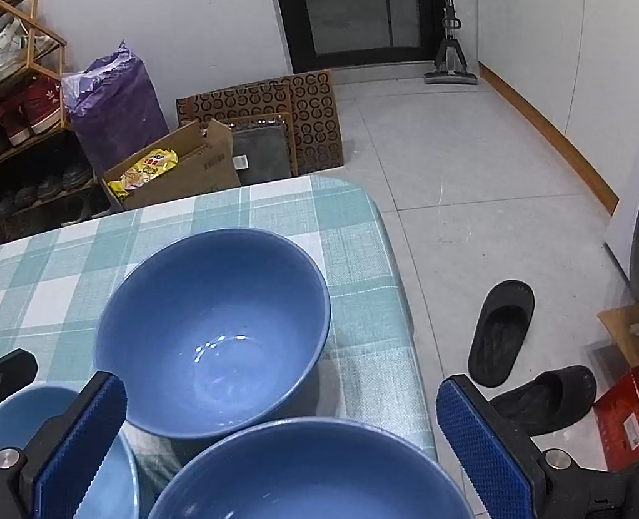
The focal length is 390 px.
Of the two, the spot at (15, 388) and the spot at (552, 207), the farther is the spot at (552, 207).
Of the two, the spot at (453, 268) and the spot at (440, 159), the farther is the spot at (440, 159).
Of the two, the spot at (509, 110) and the spot at (243, 157), the farther is the spot at (509, 110).
